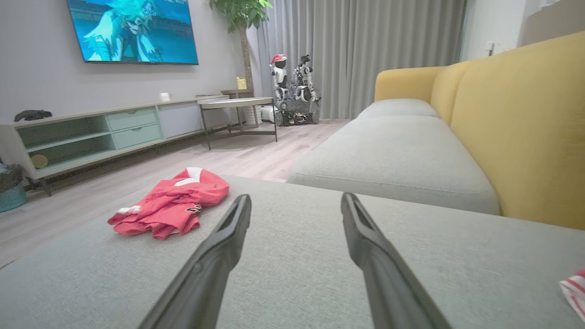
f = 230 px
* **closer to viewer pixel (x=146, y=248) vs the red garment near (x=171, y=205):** Pixel (x=146, y=248).
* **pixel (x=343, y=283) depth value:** 0.8 feet.
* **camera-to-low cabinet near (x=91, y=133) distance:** 5.8 feet.
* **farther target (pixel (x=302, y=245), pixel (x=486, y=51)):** Pixel (x=486, y=51).
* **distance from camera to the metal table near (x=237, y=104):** 7.2 feet.
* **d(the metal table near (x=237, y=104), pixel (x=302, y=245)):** 7.0 feet.
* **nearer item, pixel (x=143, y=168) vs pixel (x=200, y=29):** Pixel (x=143, y=168).
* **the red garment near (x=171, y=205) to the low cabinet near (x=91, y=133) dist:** 6.6 feet.
